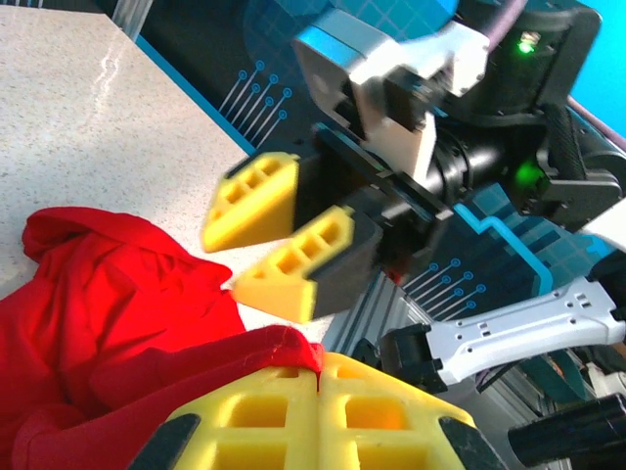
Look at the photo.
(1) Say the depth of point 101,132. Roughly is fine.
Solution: Maybe 54 centimeters.
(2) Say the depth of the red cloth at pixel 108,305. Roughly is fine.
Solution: Maybe 36 centimeters.
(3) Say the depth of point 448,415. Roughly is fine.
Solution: Maybe 6 centimeters.
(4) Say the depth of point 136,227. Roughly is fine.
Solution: Maybe 43 centimeters.
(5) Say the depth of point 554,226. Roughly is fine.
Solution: Maybe 66 centimeters.
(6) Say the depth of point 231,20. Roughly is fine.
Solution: Maybe 71 centimeters.
